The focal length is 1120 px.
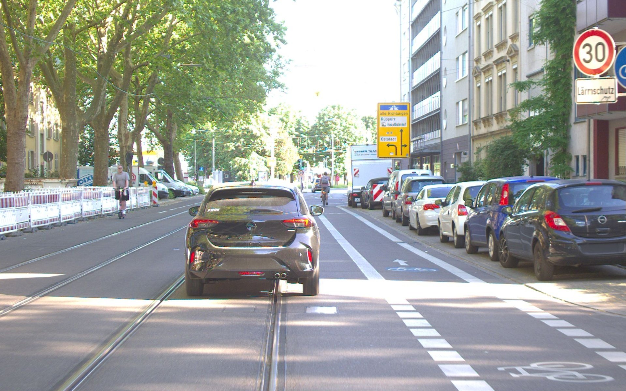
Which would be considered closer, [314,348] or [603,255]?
[314,348]

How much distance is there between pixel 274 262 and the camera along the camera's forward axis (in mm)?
13185

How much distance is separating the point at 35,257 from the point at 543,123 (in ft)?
81.4

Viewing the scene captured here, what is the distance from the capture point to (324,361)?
356 inches

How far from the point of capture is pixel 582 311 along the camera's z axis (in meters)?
12.8

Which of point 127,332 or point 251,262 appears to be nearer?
point 127,332

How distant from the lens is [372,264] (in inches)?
764

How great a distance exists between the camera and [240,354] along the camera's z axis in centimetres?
946

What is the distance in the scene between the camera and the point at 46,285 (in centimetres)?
1522

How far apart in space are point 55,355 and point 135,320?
2389 millimetres

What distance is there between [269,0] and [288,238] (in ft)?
149

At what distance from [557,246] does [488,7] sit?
47.7 meters

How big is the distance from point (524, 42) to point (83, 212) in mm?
23498

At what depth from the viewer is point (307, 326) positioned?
36.9 feet

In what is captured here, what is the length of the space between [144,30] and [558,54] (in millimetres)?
28185

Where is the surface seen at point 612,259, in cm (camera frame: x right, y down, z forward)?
(429, 96, 1588)

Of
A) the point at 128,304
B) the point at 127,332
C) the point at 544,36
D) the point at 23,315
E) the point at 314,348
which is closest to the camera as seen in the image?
the point at 314,348

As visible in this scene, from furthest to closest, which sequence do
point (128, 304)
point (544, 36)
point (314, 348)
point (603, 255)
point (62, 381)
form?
point (544, 36) → point (603, 255) → point (128, 304) → point (314, 348) → point (62, 381)

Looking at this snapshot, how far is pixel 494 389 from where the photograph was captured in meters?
7.99

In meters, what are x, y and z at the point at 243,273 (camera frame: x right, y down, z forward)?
(-0.79, 0.96, 13.13)

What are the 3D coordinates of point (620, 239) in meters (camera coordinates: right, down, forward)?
(4.41, 0.67, 15.89)

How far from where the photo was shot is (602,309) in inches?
510
